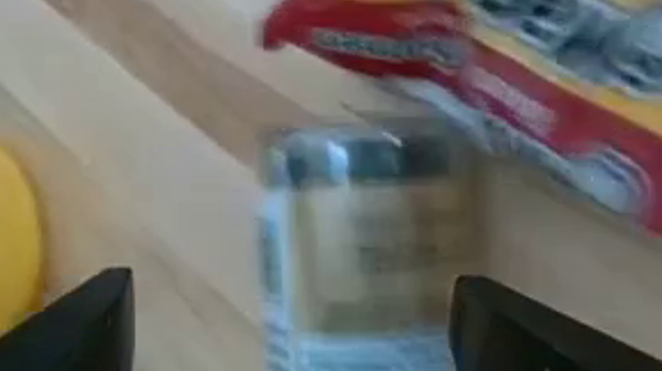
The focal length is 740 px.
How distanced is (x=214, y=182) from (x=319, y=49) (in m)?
0.09

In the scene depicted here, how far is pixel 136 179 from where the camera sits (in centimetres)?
28.6

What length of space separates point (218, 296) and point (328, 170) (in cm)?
10.1

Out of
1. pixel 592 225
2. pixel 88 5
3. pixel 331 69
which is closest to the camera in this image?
pixel 592 225

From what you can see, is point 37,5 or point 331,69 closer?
point 331,69

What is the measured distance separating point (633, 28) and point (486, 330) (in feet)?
0.26

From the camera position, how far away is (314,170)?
0.620 feet

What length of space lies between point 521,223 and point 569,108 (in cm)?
7.8

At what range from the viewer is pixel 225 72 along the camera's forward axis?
0.27m

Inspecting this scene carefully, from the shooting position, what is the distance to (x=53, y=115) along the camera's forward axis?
305 millimetres

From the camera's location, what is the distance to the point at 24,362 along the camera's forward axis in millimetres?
71

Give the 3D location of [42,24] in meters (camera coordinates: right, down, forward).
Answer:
(-0.125, -0.070, 0.308)

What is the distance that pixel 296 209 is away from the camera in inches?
7.48

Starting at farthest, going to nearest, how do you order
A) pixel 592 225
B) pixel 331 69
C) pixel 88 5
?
1. pixel 88 5
2. pixel 331 69
3. pixel 592 225

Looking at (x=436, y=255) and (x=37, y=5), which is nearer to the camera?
(x=436, y=255)

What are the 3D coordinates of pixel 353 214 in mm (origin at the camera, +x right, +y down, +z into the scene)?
(5, 7, 186)

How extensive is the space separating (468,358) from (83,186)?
0.758 feet

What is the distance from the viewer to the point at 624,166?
0.471 ft

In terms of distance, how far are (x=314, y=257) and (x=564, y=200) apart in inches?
3.05

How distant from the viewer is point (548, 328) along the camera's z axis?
8.9 cm

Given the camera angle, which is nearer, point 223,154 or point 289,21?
point 289,21

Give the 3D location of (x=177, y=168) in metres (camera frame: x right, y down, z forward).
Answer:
(-0.059, -0.006, 0.277)

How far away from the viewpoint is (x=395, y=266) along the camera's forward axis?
0.611 ft
